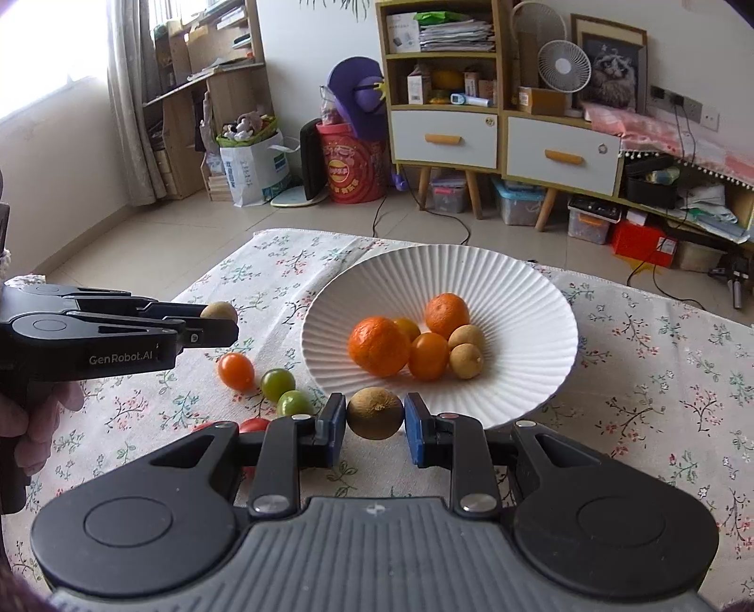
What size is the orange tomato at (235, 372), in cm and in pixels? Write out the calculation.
True size ≈ 3.5 cm
Opposite edges: (234, 351), (237, 393)
Size in the image = √((237 − 234)² + (393 − 351)²) = 42 px
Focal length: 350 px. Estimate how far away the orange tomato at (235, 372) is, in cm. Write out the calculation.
Depth = focal length × true size ÷ size in the image = 350 × 3.5 ÷ 42 = 29.2 cm
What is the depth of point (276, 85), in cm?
142.5
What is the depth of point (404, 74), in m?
0.99
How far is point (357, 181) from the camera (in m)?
1.33
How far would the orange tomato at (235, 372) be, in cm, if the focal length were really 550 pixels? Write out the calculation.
Depth = focal length × true size ÷ size in the image = 550 × 3.5 ÷ 42 = 45.8 cm
